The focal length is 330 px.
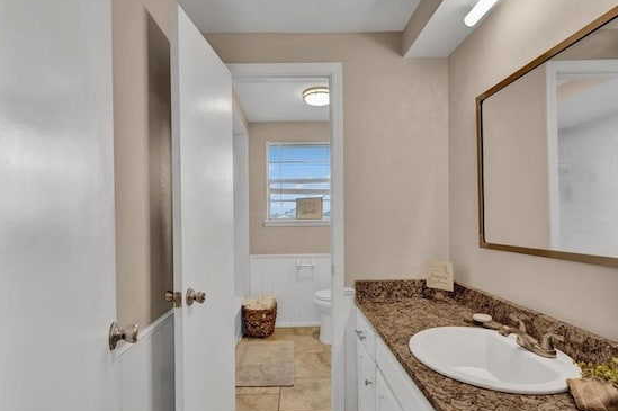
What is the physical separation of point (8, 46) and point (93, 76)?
0.86 ft

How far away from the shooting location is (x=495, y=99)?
1.58 m

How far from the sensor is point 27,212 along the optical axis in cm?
51

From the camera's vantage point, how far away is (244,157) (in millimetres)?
3703

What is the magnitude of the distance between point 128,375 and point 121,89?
975 millimetres

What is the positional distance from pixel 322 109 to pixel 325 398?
2642 mm

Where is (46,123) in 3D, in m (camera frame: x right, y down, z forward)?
(-0.46, -0.14, 0.57)

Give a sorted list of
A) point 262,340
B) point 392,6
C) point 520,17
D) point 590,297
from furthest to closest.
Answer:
point 262,340 → point 392,6 → point 520,17 → point 590,297

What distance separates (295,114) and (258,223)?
126 cm

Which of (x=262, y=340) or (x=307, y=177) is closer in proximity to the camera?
(x=262, y=340)

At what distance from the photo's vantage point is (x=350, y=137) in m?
2.00

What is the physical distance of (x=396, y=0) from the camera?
1.75 m

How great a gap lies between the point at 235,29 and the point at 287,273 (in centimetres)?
252

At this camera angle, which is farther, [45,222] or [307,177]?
[307,177]

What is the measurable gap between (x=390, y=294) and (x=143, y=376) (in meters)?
1.34

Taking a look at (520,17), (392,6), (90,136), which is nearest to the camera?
(90,136)

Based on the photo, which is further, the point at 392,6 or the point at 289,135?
the point at 289,135

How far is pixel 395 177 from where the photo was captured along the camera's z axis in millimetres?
2027

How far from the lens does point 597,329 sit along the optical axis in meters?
1.08

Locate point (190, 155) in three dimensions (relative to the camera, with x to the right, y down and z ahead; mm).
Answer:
(-484, -202, 1343)

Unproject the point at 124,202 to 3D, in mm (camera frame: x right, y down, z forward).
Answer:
(-635, -11, 1115)

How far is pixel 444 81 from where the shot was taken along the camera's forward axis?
2043 millimetres

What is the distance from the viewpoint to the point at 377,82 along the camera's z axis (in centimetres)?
202
